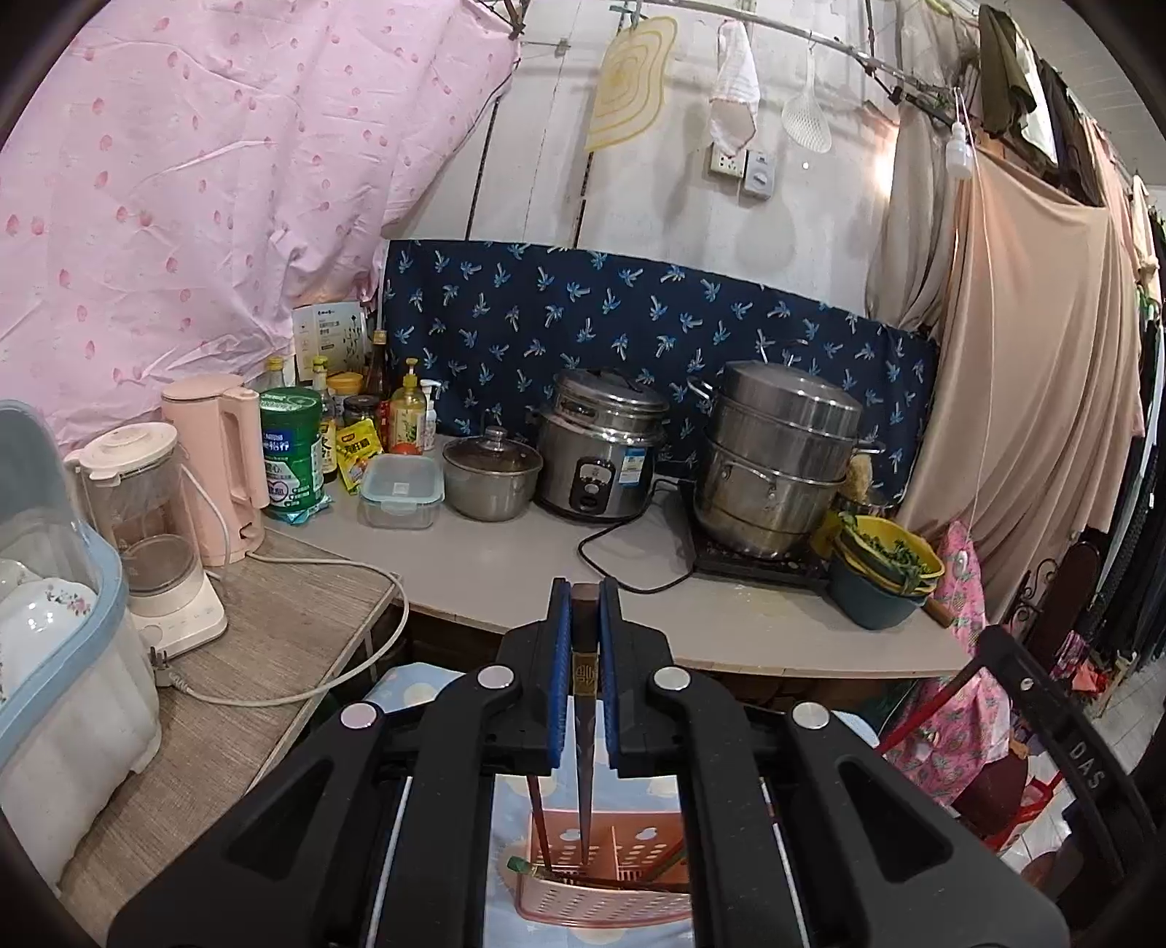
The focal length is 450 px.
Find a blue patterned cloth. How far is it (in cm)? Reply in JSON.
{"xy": [492, 317], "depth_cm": 101.7}
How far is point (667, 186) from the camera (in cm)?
95.3
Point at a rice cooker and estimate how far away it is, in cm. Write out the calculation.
Location: (601, 436)
Opposite edges: (538, 439), (657, 450)
Size in pixels = √((657 - 538)² + (450 - 439)²) = 120 px
Physical size ≈ 22.7 cm
Depth = focal length × physical size / size in pixels = 450 × 22.7 / 120 = 85.1 cm
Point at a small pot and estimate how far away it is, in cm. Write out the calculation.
Location: (492, 472)
Opposite edges: (444, 477), (539, 471)
Size in pixels = √((539 - 444)² + (477 - 471)²) = 95 px
Physical size ≈ 17.5 cm
Depth = focal length × physical size / size in pixels = 450 × 17.5 / 95 = 82.9 cm
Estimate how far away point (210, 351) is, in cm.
51.2
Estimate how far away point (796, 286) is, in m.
1.017
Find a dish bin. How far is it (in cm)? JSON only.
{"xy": [402, 488], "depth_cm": 71.6}
